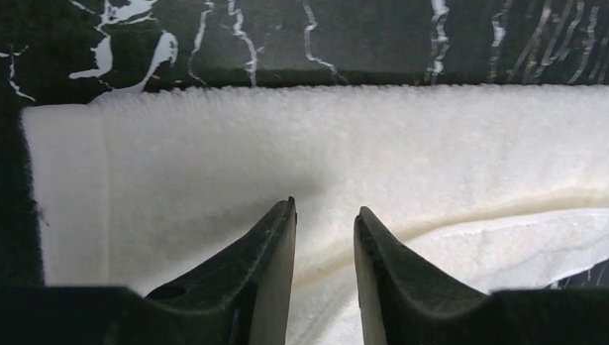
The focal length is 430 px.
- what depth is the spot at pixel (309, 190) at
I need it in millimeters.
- The camera is 162 millimeters from the spot at pixel (309, 190).
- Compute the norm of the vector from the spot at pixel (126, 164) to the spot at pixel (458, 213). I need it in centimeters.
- approx 15.7 centimeters
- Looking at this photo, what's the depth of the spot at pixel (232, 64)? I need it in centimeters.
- The spot at pixel (232, 64) sits about 12.9 centimeters away.
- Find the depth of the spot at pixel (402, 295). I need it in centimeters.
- Estimated at 7.0 centimeters.
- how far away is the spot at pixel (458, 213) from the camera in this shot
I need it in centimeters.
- The spot at pixel (458, 213) sits about 21.3 centimeters away.
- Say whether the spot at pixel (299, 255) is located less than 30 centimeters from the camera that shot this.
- Yes.
